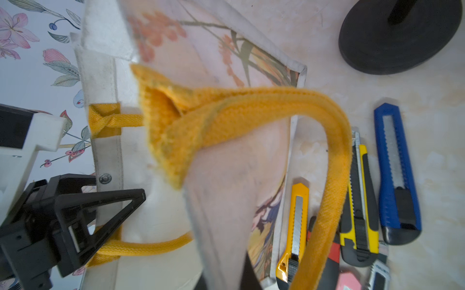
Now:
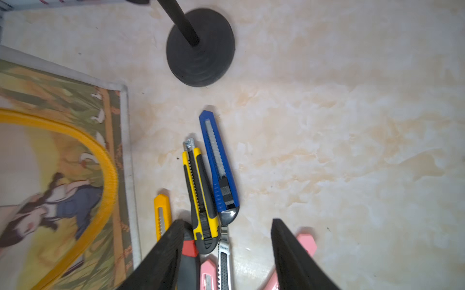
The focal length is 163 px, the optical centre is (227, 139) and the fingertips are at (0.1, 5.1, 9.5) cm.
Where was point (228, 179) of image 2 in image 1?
[411, 193]
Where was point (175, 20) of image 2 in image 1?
out of view
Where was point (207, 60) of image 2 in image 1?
[413, 42]
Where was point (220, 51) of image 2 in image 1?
[437, 32]
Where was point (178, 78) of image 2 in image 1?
[347, 62]
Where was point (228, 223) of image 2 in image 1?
[391, 244]
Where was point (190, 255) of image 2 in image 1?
[334, 259]
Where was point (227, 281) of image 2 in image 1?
out of view
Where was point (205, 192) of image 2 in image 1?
[369, 199]
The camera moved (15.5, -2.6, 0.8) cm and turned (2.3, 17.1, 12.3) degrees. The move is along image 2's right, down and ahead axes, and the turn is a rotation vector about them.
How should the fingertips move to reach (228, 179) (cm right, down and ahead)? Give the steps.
In image 1: (411, 193)
Lens distortion: small
Corrected for the turn = (411, 193) rotated by (-2.3, -17.1, -12.3) degrees = (333, 160)
Shift in x = 333 − 228 = 105 px
Pixels from centre = 333 − 227 = 106 px
Depth = (focal length × move right − pixels from centre × move ahead) / shift = (163 × 15.5 − 106 × 0.8) / 105 = (2526.5 − 84.8) / 105 = 2441.7 / 105 = 23.3 cm
Right of the camera ≈ 0.2 cm
Down from the camera ≈ 5.4 cm
Offset = (right, down, depth) − fingertips = (0.2, 5.4, 23.3) − (0.1, 5.1, 9.5) = (0.1, 0.3, 13.8) cm
Is that point where the fingertips would close? no
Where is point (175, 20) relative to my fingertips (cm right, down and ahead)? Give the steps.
In image 1: out of view, so can't triangulate
Estimated depth ≈ 19.2 cm
Right of the camera ≈ -6.1 cm
Down from the camera ≈ -13.1 cm
Offset = (right, down, depth) − fingertips = (-6.1, -13.1, 19.2) − (0.1, 5.1, 9.5) = (-6.2, -18.2, 9.7) cm
Is that point where the fingertips would close? no
